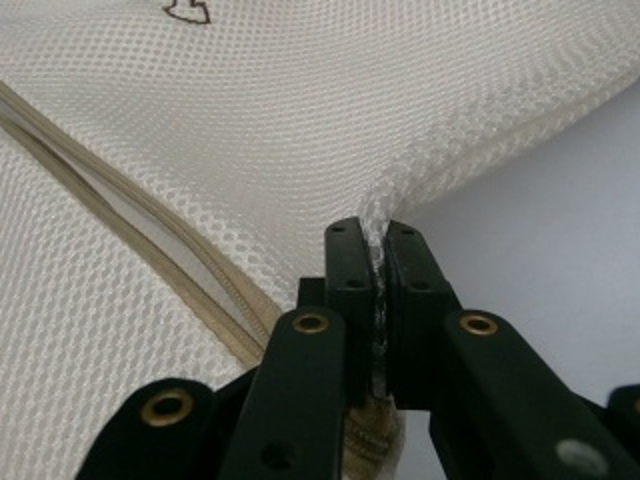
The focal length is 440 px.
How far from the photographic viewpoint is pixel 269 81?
0.21 meters

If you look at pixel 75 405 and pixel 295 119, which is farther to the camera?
pixel 295 119

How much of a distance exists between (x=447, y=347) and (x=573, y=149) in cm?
15.2

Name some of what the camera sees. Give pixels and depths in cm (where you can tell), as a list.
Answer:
- zipper (109,201): 16.4 cm
- mesh bag (209,151)

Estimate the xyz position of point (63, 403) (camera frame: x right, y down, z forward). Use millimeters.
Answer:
(-68, 43, 116)

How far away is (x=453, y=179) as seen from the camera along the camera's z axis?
13.0cm

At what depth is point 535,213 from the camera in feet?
0.55

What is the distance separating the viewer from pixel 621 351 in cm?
13.8

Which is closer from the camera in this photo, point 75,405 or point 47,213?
point 75,405

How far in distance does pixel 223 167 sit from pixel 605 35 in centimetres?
16.1

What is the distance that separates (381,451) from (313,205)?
103mm

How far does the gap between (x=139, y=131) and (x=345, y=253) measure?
0.446 feet

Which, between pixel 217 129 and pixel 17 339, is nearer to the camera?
pixel 17 339

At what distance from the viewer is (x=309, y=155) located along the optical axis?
0.19 metres

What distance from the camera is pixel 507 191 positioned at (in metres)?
0.17

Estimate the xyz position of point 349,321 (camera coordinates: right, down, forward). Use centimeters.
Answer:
(0.5, 1.5, 7.8)

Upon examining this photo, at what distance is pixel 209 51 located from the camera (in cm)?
21.8

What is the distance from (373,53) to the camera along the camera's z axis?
0.685 ft
